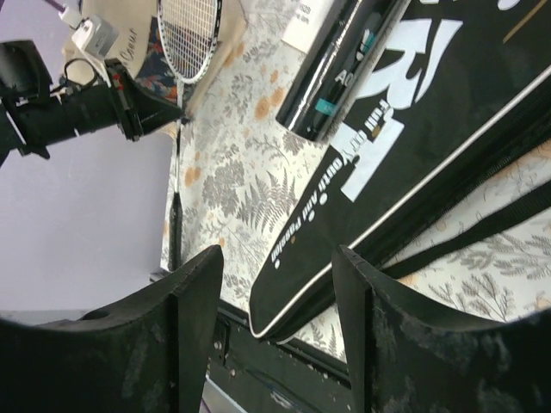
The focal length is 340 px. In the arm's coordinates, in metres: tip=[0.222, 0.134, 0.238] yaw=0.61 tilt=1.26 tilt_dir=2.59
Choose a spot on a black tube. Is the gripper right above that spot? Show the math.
Black tube: pixel (349, 30)
Where the gripper would land: (481, 263)
Offset right in the picture ≈ -0.081 m
Offset up in the picture ≈ 0.252 m
Picture right, in the arm's axes = (cos(yaw), sin(yaw)) = (cos(0.61), sin(0.61)) = (0.820, 0.573)
Picture up, in the arm's axes = (-sin(yaw), cos(yaw)) = (-0.573, 0.820)
Move = offset right · picture right + offset up · picture up = -0.081 · (0.820, 0.573) + 0.252 · (-0.573, 0.820) = (-0.211, 0.160) m
Goal = tip + move = (0.222, 0.134) + (-0.211, 0.160) = (0.011, 0.294) m
Distance to move = √((-0.211)² + 0.160²) = 0.265 m
Lined up (within 0.02 m)? 0.265 ≥ 0.02, so no
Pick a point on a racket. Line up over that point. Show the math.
Racket: pixel (200, 33)
Where the gripper would land: (481, 263)
Offset right in the picture ≈ -0.261 m
Offset up in the picture ≈ 0.316 m
Picture right, in the arm's axes = (cos(yaw), sin(yaw)) = (cos(0.61), sin(0.61)) = (0.820, 0.573)
Picture up, in the arm's axes = (-sin(yaw), cos(yaw)) = (-0.573, 0.820)
Move = offset right · picture right + offset up · picture up = -0.261 · (0.820, 0.573) + 0.316 · (-0.573, 0.820) = (-0.395, 0.110) m
Goal = tip + move = (0.222, 0.134) + (-0.395, 0.110) = (-0.173, 0.244) m
Distance to move = √((-0.395)² + 0.110²) = 0.410 m
Lined up already (within 0.02 m)? 0.410 ≥ 0.02, so no
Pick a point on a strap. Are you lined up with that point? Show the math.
Strap: pixel (530, 204)
Where the gripper would land: (481, 263)
Offset right in the picture ≈ 0.042 m
Offset up in the picture ≈ 0.045 m
Picture right, in the arm's axes = (cos(yaw), sin(yaw)) = (cos(0.61), sin(0.61)) = (0.820, 0.573)
Picture up, in the arm's axes = (-sin(yaw), cos(yaw)) = (-0.573, 0.820)
Move = offset right · picture right + offset up · picture up = 0.042 · (0.820, 0.573) + 0.045 · (-0.573, 0.820) = (0.009, 0.061) m
Goal = tip + move = (0.222, 0.134) + (0.009, 0.061) = (0.231, 0.195) m
Distance to move = √(0.009² + 0.061²) = 0.062 m
Lined up (within 0.02 m)? 0.062 ≥ 0.02, so no
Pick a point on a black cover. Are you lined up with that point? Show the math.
Black cover: pixel (458, 60)
Where the gripper would land: (481, 263)
Offset right in the picture ≈ 0.025 m (measured in the arm's xy plane; from this camera angle, the point appears left of the landing spot)
Offset up in the picture ≈ 0.155 m
Picture right, in the arm's axes = (cos(yaw), sin(yaw)) = (cos(0.61), sin(0.61)) = (0.820, 0.573)
Picture up, in the arm's axes = (-sin(yaw), cos(yaw)) = (-0.573, 0.820)
Move = offset right · picture right + offset up · picture up = 0.025 · (0.820, 0.573) + 0.155 · (-0.573, 0.820) = (-0.068, 0.141) m
Goal = tip + move = (0.222, 0.134) + (-0.068, 0.141) = (0.154, 0.275) m
Distance to move = √((-0.068)² + 0.141²) = 0.157 m
Lined up (within 0.02 m)? 0.157 ≥ 0.02, so no
